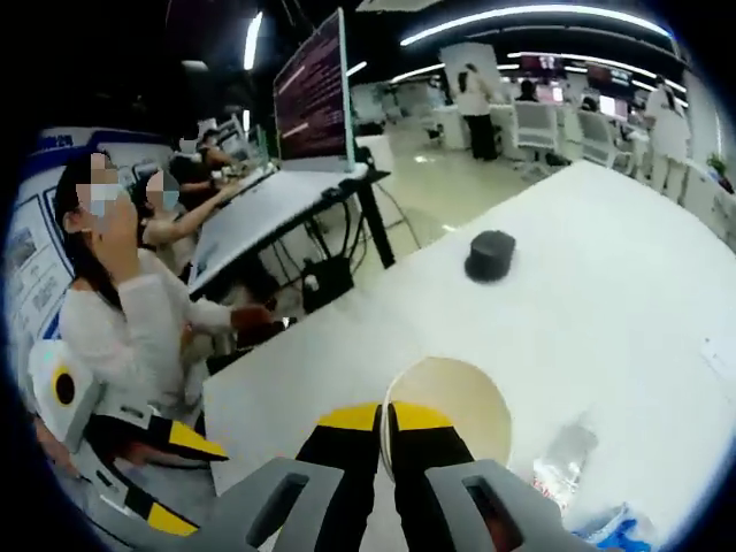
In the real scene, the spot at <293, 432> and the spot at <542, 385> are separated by 0.254 m, point to point.
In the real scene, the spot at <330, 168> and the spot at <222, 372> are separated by 0.340 m, point to point.
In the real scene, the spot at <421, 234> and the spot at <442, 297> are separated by 1.554 m, point to point.
